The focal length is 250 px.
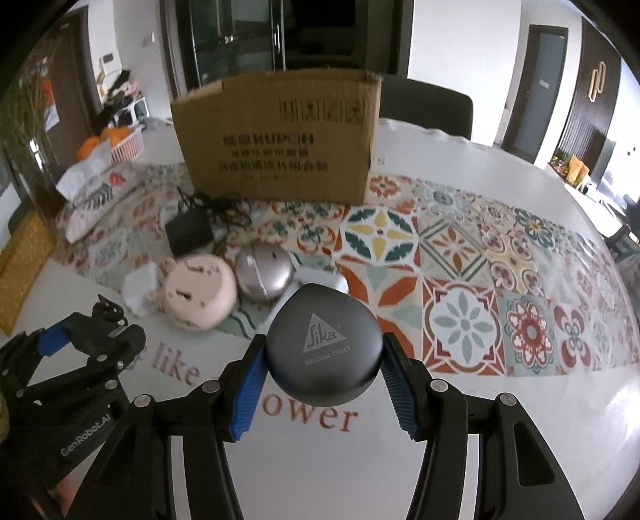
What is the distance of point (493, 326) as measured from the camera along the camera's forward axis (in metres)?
0.197

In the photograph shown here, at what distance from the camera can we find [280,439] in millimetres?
148

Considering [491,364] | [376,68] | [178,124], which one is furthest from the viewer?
[376,68]

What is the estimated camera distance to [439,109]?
578 mm

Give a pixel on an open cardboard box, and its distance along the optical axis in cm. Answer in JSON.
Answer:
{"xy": [280, 140], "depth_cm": 22.2}

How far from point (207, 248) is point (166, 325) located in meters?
0.099

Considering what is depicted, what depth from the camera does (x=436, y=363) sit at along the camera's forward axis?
7.09 inches

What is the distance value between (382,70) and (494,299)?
1553 millimetres

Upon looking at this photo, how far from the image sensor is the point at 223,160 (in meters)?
0.246

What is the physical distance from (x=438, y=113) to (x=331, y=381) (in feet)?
2.687

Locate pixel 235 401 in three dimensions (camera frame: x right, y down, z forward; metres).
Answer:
(-0.029, 0.042, 0.071)

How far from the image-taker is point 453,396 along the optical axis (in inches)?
2.60

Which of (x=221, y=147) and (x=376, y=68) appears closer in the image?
(x=221, y=147)

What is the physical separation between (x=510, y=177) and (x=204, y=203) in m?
0.581

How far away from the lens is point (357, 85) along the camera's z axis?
16.8cm

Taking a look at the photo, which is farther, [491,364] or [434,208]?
[434,208]

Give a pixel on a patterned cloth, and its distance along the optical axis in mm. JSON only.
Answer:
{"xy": [460, 256], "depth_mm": 250}

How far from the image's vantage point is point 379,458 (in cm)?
13.8

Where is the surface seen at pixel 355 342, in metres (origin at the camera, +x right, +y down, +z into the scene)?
(0.013, 0.028, 0.099)

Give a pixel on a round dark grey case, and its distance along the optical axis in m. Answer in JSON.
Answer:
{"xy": [323, 344], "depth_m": 0.099}
